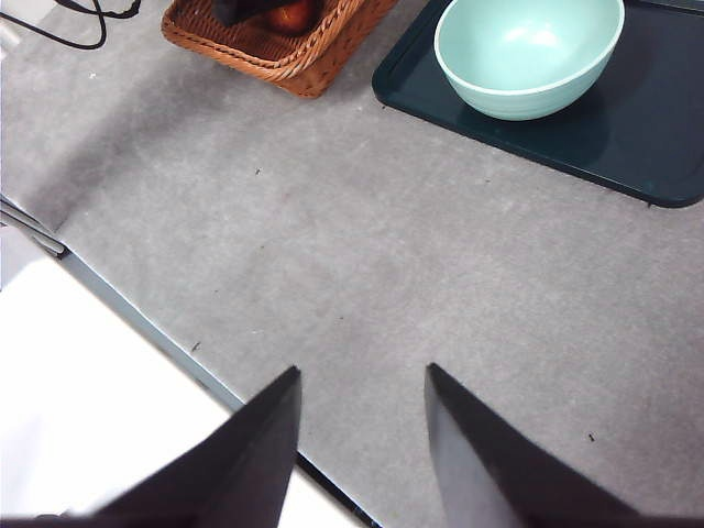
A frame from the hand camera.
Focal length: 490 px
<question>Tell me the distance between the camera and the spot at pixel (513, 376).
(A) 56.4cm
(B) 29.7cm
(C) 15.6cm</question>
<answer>(B)</answer>
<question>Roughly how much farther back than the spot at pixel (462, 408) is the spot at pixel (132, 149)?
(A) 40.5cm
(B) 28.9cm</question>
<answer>(A)</answer>
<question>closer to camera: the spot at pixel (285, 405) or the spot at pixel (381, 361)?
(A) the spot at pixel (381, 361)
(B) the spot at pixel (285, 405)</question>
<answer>(B)</answer>
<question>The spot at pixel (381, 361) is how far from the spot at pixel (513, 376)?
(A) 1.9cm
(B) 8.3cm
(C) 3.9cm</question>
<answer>(B)</answer>
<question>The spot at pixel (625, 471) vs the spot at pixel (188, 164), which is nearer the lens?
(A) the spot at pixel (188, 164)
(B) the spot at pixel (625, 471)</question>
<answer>(B)</answer>
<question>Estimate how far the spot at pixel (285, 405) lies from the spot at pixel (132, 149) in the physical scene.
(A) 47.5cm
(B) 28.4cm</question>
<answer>(A)</answer>
